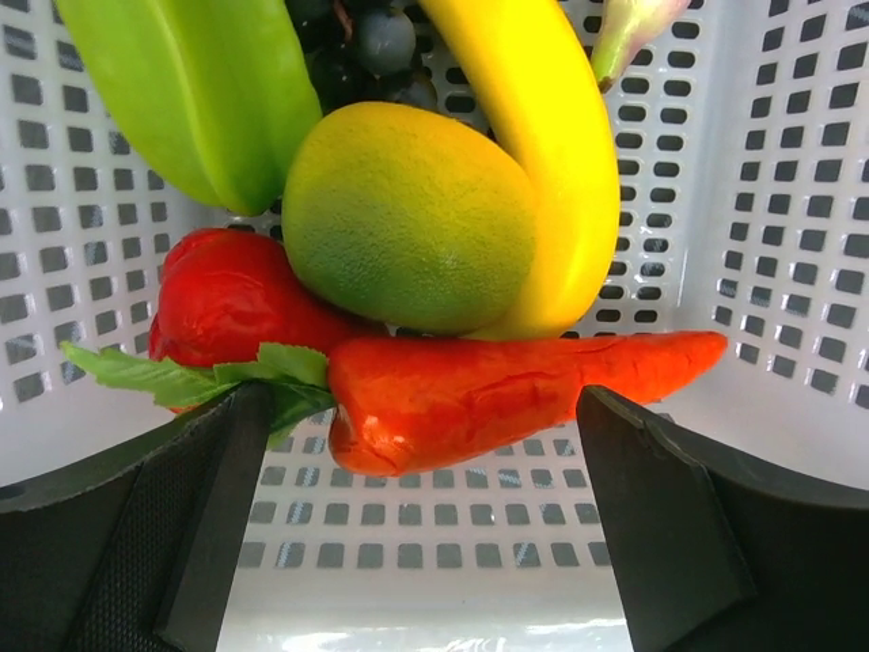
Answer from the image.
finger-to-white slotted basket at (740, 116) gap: 14.6 centimetres
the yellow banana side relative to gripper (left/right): right
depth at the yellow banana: 15.1 centimetres
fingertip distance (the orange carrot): 1.0 centimetres
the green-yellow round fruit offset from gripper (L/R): left 0.3 centimetres
